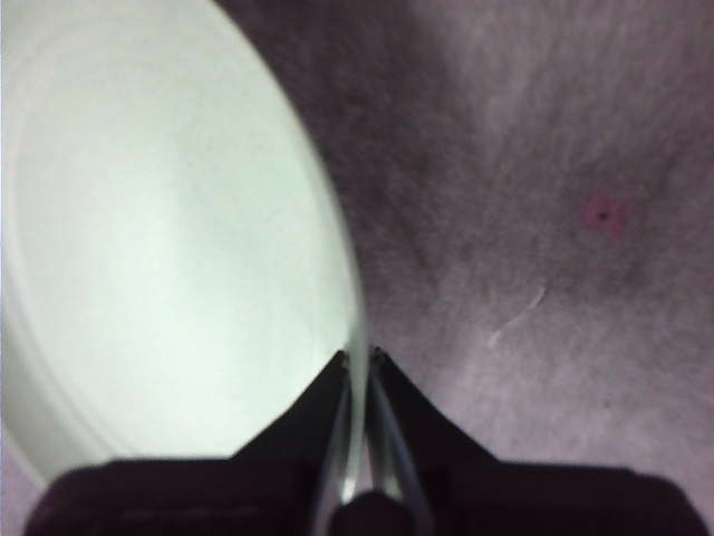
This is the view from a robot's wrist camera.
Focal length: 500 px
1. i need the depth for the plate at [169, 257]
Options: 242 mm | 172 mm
172 mm
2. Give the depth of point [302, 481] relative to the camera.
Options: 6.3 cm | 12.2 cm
6.3 cm
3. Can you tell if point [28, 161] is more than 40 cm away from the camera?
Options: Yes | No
No
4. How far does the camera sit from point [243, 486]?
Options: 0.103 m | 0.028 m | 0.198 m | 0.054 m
0.054 m
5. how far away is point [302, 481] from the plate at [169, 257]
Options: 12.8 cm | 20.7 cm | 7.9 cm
12.8 cm
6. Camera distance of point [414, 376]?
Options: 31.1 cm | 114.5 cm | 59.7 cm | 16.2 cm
16.2 cm
